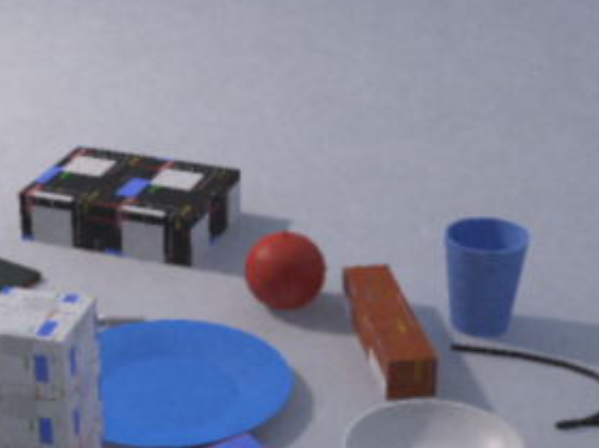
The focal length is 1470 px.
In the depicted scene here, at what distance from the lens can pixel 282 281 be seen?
4.834 ft

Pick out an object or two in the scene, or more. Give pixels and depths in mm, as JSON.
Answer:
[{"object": "box", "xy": [37, 421], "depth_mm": 1071}]

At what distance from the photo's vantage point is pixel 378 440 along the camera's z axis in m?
1.28

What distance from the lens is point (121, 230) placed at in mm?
1611

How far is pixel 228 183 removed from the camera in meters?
1.68

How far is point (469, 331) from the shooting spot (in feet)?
4.83

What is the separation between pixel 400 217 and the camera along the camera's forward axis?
5.680ft

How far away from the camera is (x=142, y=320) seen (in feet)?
4.84
